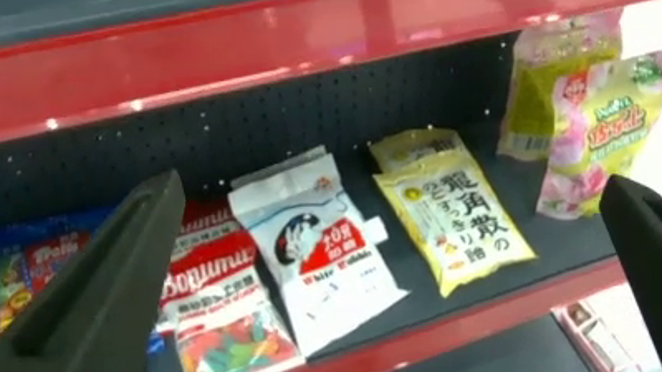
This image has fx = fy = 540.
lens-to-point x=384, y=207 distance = 71.0cm
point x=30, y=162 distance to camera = 63.5cm
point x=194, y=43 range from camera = 26.8cm
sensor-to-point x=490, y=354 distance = 98.0cm
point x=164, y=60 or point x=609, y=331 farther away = point x=609, y=331
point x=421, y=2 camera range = 29.1cm
